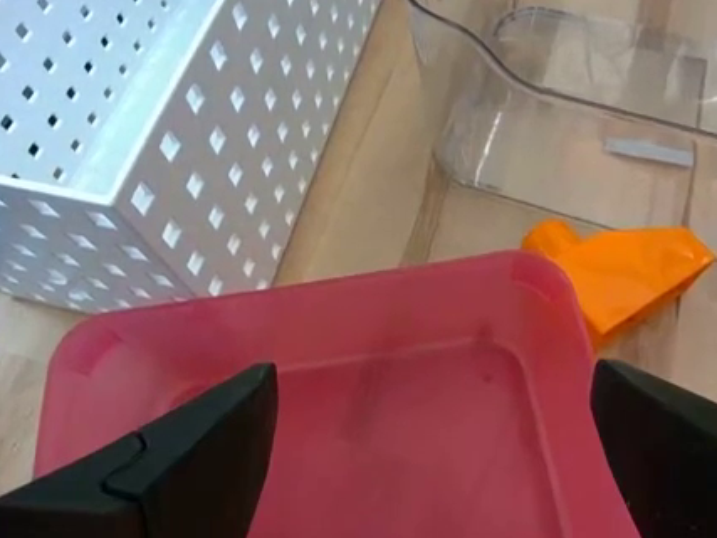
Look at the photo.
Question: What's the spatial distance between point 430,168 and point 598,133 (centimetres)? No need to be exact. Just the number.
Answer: 9

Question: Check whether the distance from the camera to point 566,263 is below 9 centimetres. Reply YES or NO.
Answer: NO

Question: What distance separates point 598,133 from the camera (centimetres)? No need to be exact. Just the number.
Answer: 29

